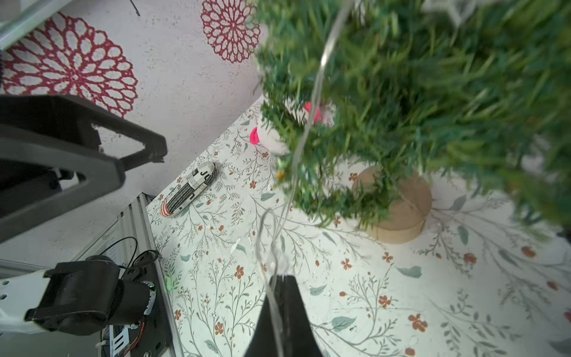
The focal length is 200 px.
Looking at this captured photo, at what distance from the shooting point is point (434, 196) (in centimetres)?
28.5

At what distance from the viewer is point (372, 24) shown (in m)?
0.101

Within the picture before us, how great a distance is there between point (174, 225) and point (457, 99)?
524 mm

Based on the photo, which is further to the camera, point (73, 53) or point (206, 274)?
point (73, 53)

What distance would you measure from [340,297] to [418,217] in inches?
5.48

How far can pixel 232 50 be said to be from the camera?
57.4cm

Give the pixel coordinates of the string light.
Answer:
(322, 70)

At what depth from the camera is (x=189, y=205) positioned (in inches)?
19.04

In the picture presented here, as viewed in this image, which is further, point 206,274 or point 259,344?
point 206,274

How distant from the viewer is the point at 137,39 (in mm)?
445

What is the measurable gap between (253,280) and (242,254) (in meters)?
0.049

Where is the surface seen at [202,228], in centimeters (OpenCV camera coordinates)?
(-17.3, 10.8, 42.8)

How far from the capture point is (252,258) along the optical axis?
34.7 centimetres

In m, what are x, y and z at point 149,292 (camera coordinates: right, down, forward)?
(-0.243, 0.200, 0.362)

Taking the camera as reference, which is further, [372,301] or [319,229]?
[319,229]

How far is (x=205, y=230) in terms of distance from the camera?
1.386 ft

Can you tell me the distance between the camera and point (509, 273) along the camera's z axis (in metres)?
0.217

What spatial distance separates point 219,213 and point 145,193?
0.332 m
